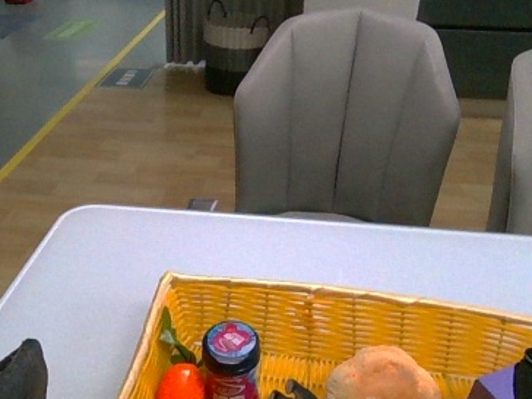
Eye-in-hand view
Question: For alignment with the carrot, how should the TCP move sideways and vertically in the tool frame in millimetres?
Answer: 40 millimeters left and 275 millimeters down

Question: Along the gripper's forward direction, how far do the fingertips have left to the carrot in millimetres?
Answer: about 276 millimeters

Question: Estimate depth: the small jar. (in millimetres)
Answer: about 459 millimeters

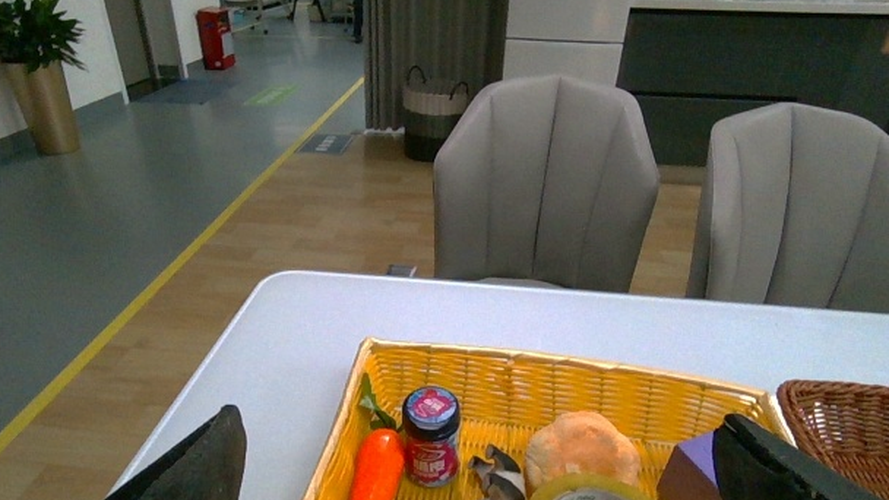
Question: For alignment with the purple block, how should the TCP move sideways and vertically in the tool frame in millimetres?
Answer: 204 millimeters right and 286 millimeters down

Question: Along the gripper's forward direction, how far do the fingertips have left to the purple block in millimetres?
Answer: about 245 millimeters

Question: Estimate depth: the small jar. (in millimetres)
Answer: about 461 millimeters

